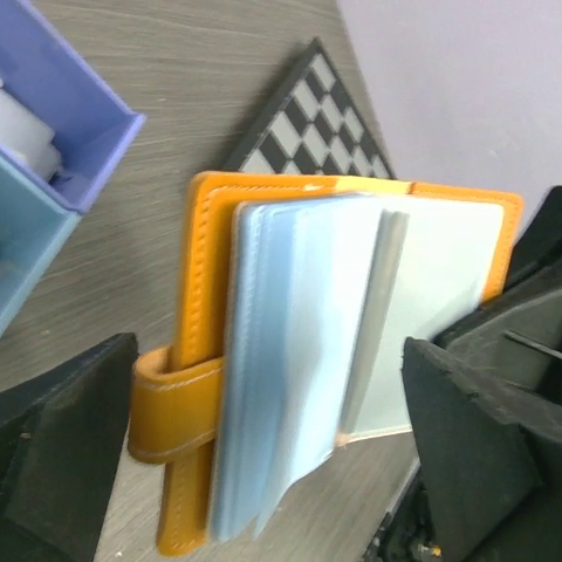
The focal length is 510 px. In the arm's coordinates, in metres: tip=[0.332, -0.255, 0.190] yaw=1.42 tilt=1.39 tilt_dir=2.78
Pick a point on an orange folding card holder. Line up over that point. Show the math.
Orange folding card holder: pixel (179, 371)
Spot straight below the gripper: (266, 344)
Error right in the picture ≈ -0.027 m
Error up in the picture ≈ -0.013 m
Picture right, in the arm's axes = (cos(yaw), sin(yaw)) = (cos(1.42), sin(1.42)) = (0.150, 0.989)
Picture up, in the arm's axes = (-sin(yaw), cos(yaw)) = (-0.989, 0.150)
Move = error right × picture right + error up × picture up = -0.027 × (0.150, 0.989) + (-0.013) × (-0.989, 0.150) = (0.009, -0.029) m
Goal = tip + move = (0.332, -0.255) + (0.009, -0.029) = (0.341, -0.284) m
Distance to move = √(0.009² + (-0.029)²) = 0.030 m
Lined up before moving (within 0.02 m)? 0.030 ≥ 0.02, so no
